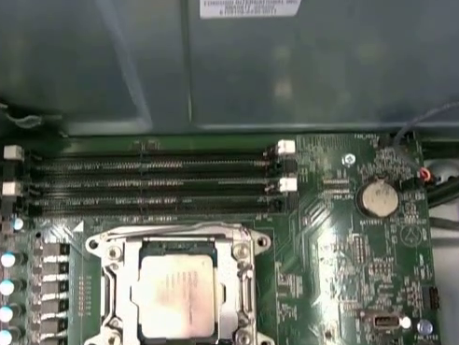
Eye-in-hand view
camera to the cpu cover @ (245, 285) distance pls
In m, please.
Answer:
0.198 m
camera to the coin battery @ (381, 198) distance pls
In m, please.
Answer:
0.204 m
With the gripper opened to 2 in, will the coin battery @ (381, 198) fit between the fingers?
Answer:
yes
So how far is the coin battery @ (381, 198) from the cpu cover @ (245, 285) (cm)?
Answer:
8.9 cm
